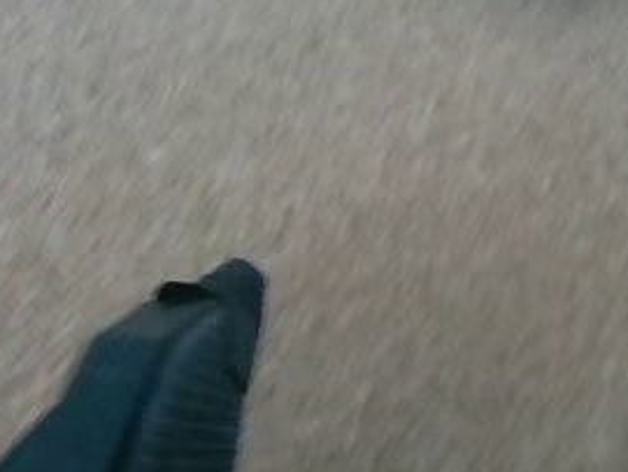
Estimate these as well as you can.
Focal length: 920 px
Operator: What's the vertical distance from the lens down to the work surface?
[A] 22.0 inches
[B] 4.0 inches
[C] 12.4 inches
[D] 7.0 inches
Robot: B
